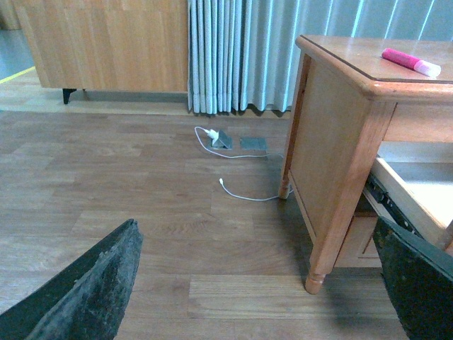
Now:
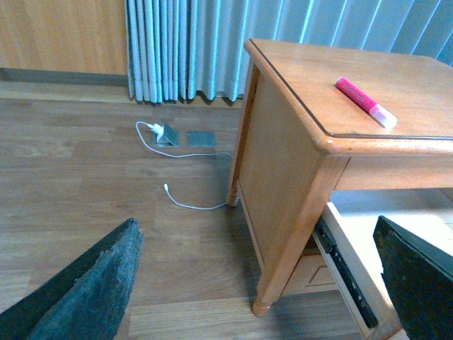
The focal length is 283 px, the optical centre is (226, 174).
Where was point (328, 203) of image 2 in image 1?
[378, 158]
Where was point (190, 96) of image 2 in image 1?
[242, 108]
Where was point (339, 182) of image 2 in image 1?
[387, 131]
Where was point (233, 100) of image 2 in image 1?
[283, 111]
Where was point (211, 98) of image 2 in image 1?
[261, 109]
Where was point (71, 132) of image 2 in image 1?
[139, 137]
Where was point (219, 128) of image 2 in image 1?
[269, 135]
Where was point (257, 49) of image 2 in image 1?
[308, 40]
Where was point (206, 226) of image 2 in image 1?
[258, 214]
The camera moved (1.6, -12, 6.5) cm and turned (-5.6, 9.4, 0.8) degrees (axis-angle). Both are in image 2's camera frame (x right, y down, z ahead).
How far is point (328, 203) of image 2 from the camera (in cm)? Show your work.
In image 1: (378, 158)
Lens distortion: small
Without the rotation = (378, 158) rotated by (5.6, -9.4, -0.8) degrees = (323, 130)
Shift in y = 130 - 203 = -73 px
Pixels from centre = 130 - 174 = -44 px
Depth = (focal length * move down - pixels from centre * move ahead) / shift = (283 * (-12) - (-44) * 6.5) / (-73) = (-3396 - (-286)) / (-73) = -3110 / (-73) = 42.6 cm
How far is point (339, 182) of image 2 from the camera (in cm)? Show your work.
In image 1: (387, 131)
Lens distortion: small
Without the rotation = (387, 131) rotated by (5.6, -9.4, -0.8) degrees = (332, 105)
Shift in y = 105 - 182 = -77 px
Pixels from centre = 105 - 174 = -69 px
Depth = (focal length * move down - pixels from centre * move ahead) / shift = (283 * (-12) - (-69) * 6.5) / (-77) = (-3396 - (-448.5)) / (-77) = -2947.5 / (-77) = 38.3 cm
